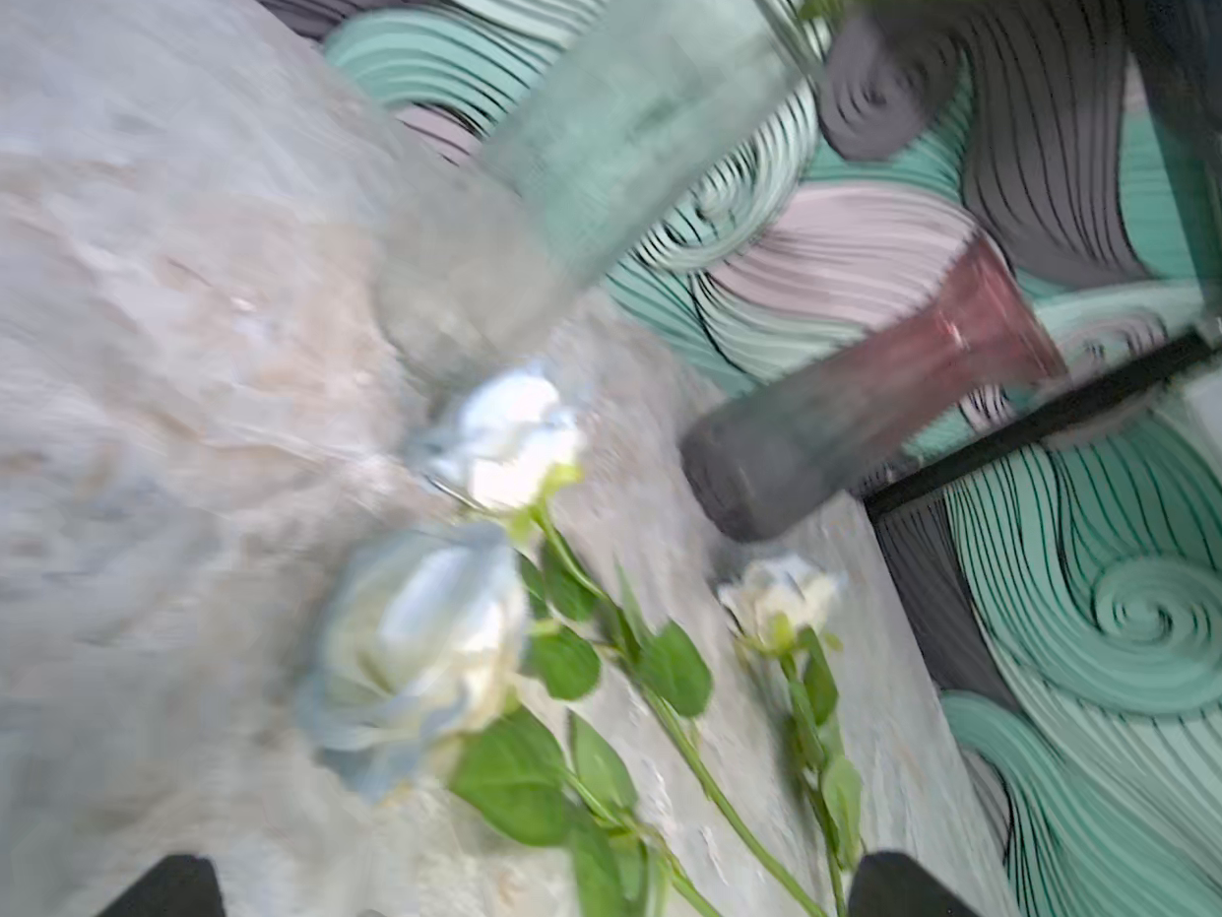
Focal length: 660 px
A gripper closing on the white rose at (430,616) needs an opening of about 0.062 m.
